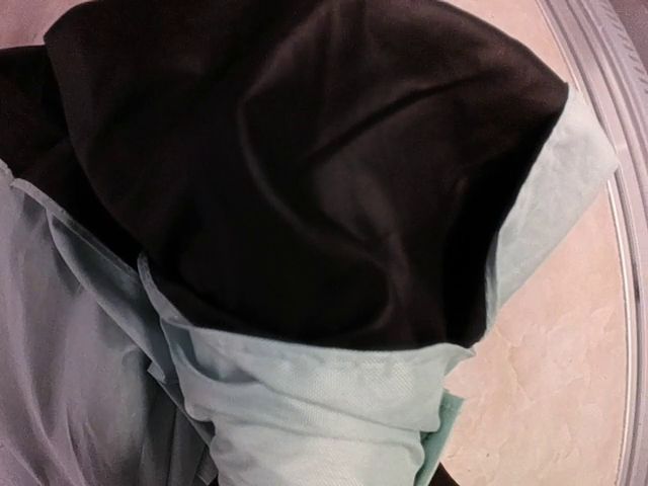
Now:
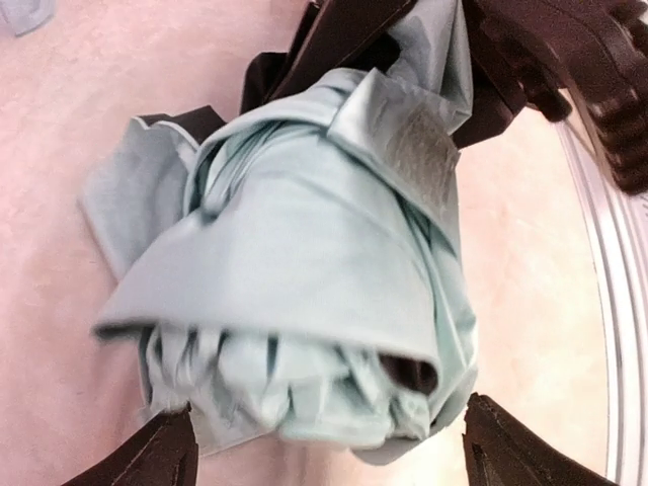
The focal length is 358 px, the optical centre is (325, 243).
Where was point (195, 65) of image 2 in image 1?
out of view
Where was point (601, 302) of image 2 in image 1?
[615, 223]
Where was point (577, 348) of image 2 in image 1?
[592, 301]
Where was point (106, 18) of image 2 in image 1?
out of view
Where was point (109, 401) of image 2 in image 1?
out of view
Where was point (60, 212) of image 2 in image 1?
out of view
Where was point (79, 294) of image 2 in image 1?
out of view
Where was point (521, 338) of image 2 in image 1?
[522, 311]
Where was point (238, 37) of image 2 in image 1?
out of view
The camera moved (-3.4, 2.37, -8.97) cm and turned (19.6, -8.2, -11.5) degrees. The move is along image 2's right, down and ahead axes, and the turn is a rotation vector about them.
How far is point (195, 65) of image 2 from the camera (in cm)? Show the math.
Same point in image 1: out of view, so can't triangulate
Depth ~ 25.0 cm
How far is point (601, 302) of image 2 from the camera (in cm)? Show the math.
Same point in image 1: (615, 223)
Lens distortion: too large to triangulate
Depth ~ 20.0 cm
